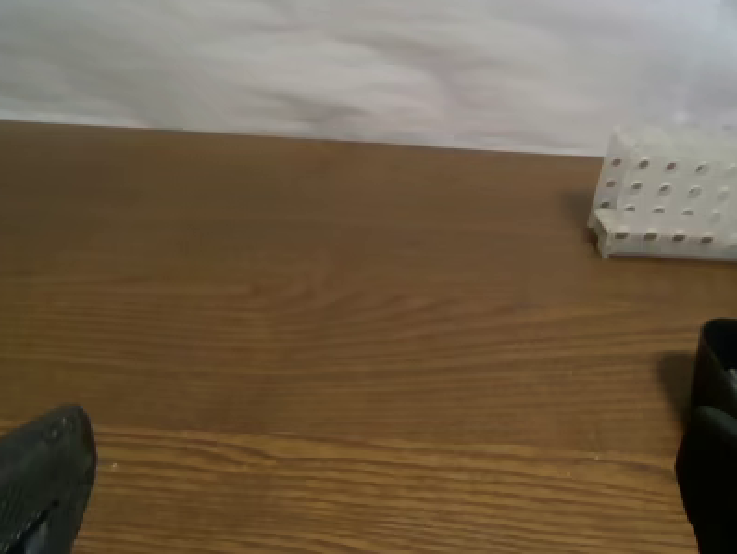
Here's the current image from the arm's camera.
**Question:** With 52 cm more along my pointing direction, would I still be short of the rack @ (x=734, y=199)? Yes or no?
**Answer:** No

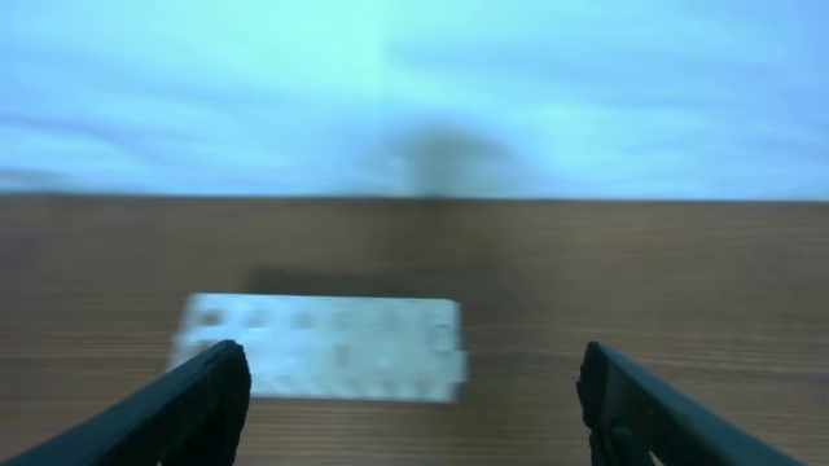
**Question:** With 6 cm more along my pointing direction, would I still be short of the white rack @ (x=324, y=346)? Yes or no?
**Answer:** Yes

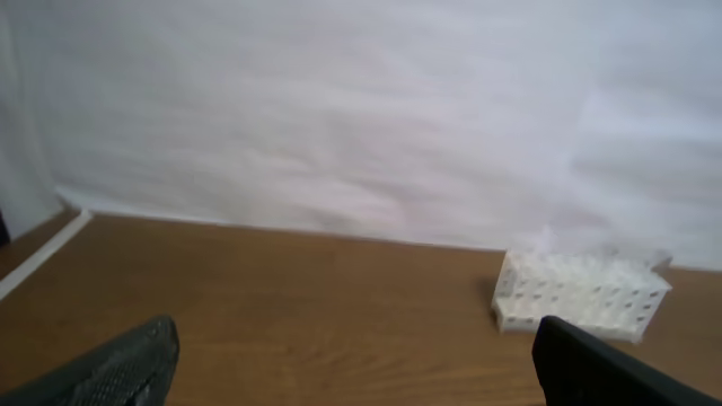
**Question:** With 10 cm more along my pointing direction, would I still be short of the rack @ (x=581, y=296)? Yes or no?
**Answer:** Yes

